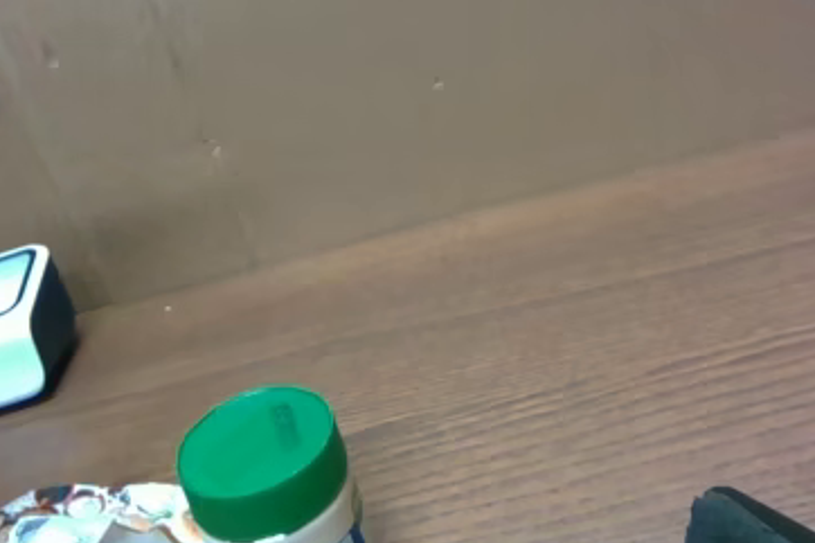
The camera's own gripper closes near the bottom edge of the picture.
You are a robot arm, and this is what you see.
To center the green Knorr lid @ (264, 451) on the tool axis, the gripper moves 3.0 centimeters left and 11.6 centimeters down.
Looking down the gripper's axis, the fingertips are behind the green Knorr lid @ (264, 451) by 15.4 centimeters.
